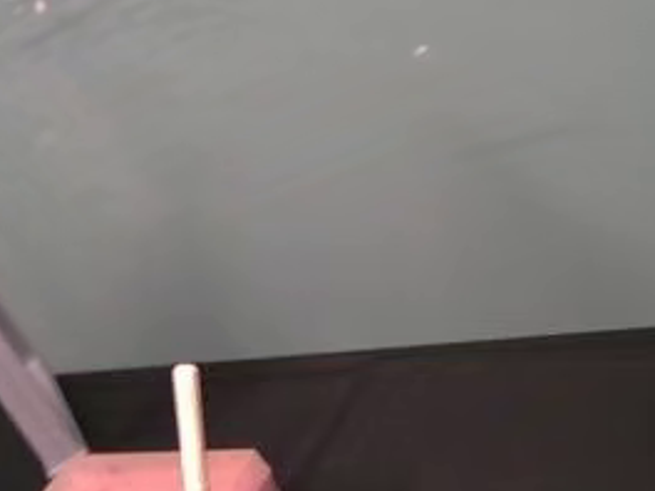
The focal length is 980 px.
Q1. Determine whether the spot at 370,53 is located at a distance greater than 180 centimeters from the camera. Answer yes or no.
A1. no

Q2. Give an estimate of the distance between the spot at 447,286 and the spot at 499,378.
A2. Roughly 39.4 centimeters.

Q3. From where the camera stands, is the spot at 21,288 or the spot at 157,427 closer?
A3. The spot at 157,427 is nearer.

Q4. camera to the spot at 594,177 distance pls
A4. 73.4 centimeters.

